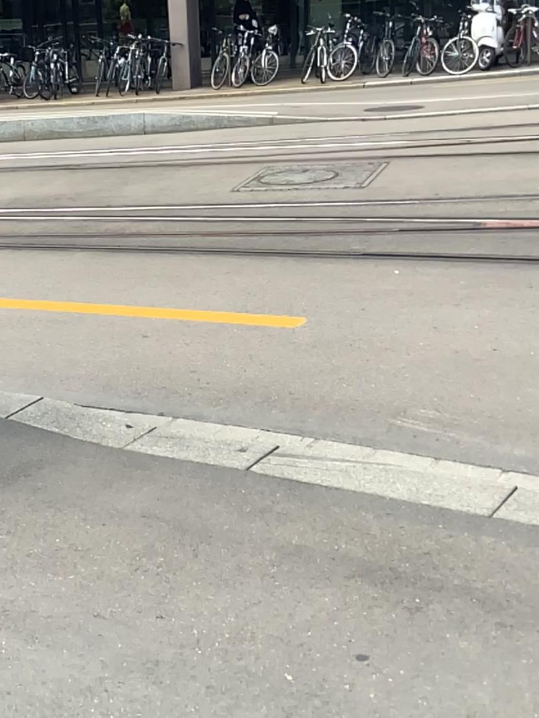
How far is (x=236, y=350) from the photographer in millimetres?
4665

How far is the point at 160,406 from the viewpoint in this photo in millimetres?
4042

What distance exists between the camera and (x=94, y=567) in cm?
283

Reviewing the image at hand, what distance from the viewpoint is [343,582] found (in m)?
2.73

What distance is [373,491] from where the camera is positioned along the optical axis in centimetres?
325

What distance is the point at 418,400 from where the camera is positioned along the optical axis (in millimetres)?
4011

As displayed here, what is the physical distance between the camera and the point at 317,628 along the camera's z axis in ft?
8.32

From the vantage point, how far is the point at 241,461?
3.49 metres

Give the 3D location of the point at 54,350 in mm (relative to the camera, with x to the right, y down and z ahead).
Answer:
(-979, -38, 4850)

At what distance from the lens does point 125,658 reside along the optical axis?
2.44m

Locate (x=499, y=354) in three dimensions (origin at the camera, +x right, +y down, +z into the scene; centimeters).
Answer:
(92, -2, 438)
